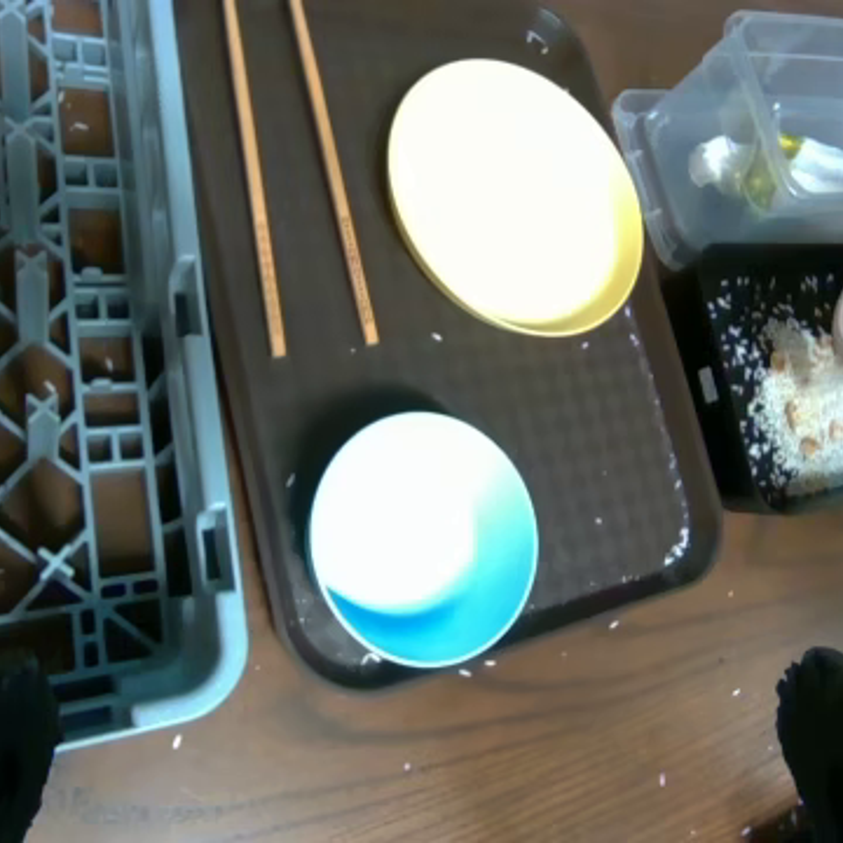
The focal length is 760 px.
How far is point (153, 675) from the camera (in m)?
0.297
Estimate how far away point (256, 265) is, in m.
0.403
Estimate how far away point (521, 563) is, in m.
0.385
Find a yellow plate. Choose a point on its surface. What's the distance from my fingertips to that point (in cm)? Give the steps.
Where the fingertips would meet: at (400, 693), depth ≈ 9.5 cm
Yellow plate: at (513, 195), depth ≈ 48.8 cm
Forward = object depth - fingertip depth = 48.8 - 9.5 = 39.3 cm
Right of the fingertips ≈ 6.9 cm
Down from the fingertips ≈ -18.0 cm
Distance = √(forward² + right² + down²) = √(39.3² + 6.9² + (-18.0)²) = 43.8 cm
